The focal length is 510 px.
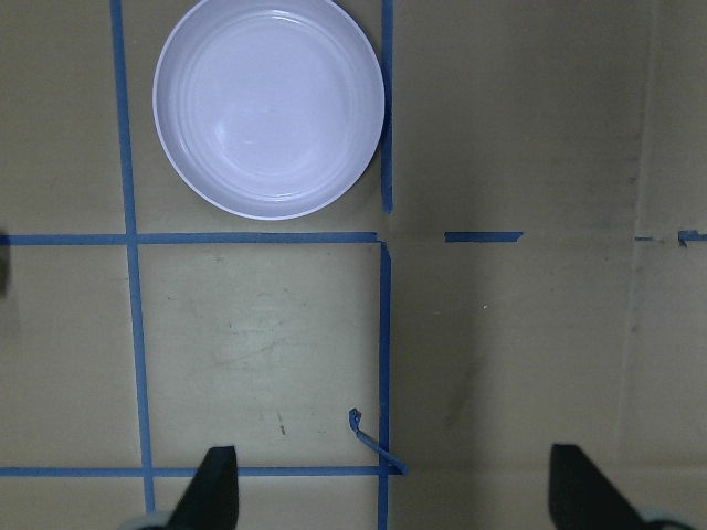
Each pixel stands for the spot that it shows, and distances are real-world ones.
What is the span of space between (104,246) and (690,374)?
58.8cm

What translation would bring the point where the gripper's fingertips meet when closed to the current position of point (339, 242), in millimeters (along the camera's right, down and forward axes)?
(-30, -79, 324)

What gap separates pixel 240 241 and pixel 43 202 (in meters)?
0.185

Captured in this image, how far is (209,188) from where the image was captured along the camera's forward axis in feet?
1.500

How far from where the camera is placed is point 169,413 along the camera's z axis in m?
0.511

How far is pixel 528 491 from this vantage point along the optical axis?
0.530 metres

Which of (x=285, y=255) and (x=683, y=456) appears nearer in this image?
(x=285, y=255)

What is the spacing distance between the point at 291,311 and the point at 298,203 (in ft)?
0.349

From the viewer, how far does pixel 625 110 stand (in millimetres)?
468

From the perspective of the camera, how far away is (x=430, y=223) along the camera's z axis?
19.00 inches

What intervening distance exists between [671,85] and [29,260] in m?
0.619

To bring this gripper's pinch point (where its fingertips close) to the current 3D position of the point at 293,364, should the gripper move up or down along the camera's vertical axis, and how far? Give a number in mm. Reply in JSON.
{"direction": "down", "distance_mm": 41}

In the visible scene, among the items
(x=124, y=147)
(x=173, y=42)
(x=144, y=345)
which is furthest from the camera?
(x=144, y=345)

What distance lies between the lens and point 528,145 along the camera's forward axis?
1.548 ft

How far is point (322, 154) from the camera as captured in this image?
0.465 metres

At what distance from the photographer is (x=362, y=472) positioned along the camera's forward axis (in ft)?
1.719

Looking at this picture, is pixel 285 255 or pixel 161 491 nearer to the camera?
pixel 285 255

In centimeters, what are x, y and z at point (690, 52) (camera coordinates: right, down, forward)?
(30.1, -19.2, 46.0)

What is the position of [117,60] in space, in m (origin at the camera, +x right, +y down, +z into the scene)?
(-0.215, -0.183, 0.456)

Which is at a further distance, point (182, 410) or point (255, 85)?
point (182, 410)

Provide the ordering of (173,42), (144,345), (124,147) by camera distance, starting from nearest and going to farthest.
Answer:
(173,42), (124,147), (144,345)

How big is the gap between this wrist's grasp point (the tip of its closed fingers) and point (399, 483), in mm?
403

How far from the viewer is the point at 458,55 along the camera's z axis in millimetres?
458

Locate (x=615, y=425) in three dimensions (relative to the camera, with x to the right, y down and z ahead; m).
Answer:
(0.262, 0.164, 0.518)

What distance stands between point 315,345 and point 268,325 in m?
0.049

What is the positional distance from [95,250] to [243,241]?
0.140 m

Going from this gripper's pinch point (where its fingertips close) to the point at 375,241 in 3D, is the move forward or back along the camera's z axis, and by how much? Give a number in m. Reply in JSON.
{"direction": "forward", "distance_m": 0.324}
